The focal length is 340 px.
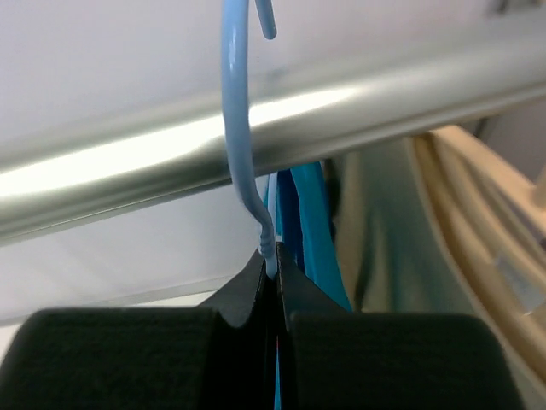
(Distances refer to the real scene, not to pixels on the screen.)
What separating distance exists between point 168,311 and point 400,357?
2.3cm

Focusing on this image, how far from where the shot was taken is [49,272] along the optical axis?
1.633 feet

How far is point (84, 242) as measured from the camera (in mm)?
449

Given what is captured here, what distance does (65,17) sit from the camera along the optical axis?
0.768 feet

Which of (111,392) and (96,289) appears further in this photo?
(96,289)

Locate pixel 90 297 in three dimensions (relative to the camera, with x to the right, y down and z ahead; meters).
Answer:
(-0.328, 0.159, 0.582)

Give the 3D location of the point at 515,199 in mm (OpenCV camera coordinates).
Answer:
(90, -3, 125)

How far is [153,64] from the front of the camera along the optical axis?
27.0 cm

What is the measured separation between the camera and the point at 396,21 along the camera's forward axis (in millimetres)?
270

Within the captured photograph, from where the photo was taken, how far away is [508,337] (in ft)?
0.545

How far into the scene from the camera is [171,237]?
47.1 centimetres

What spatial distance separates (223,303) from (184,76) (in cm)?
25.1

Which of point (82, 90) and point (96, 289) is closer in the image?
point (82, 90)

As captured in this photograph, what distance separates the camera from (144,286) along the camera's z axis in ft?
1.889

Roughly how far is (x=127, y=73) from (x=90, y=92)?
0.039 metres

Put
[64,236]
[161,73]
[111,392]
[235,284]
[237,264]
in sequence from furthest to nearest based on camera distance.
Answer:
[237,264] > [64,236] > [161,73] > [235,284] > [111,392]

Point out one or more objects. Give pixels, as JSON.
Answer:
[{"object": "rail", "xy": [358, 111]}, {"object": "light blue hanger", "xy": [241, 154]}]

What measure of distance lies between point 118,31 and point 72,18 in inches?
1.15
